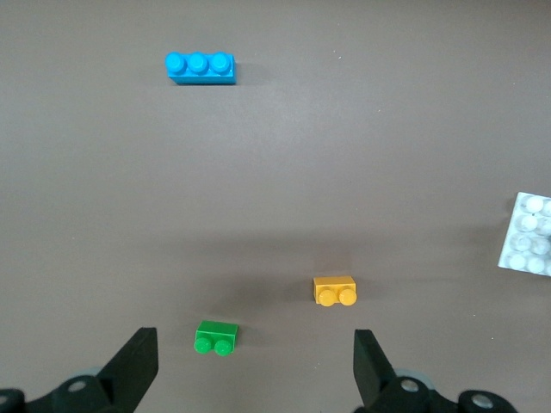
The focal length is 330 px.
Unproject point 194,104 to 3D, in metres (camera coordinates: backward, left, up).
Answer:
(-0.517, 0.131, 0.165)

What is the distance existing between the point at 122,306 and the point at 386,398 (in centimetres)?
55.9

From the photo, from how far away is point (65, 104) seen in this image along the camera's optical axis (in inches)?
20.35

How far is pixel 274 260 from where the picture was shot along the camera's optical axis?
0.55 metres

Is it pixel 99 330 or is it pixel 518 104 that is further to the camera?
pixel 99 330

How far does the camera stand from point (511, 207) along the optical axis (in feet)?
1.76

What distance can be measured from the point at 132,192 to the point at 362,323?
0.44m

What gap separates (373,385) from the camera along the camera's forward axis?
0.389 ft

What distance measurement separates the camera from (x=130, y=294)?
558 millimetres

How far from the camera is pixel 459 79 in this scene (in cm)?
51.2

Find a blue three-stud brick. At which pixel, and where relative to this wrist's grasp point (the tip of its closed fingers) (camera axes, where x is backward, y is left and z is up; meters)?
(199, 67), offset (-0.302, 0.101, 0.263)

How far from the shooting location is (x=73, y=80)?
512 mm

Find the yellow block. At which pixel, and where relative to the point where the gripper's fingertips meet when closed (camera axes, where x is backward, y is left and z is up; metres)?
[334, 290], offset (-0.353, -0.097, -0.062)

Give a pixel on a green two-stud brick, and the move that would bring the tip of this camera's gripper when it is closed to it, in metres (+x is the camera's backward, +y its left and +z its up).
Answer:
[215, 337], offset (-0.363, 0.089, -0.140)

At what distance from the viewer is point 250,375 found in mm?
577

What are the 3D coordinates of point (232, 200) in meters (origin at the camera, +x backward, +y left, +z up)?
(-0.537, 0.074, 0.016)

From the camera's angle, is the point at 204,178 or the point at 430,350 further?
the point at 430,350

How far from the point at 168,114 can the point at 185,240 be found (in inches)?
7.93

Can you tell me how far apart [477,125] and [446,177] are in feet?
0.31
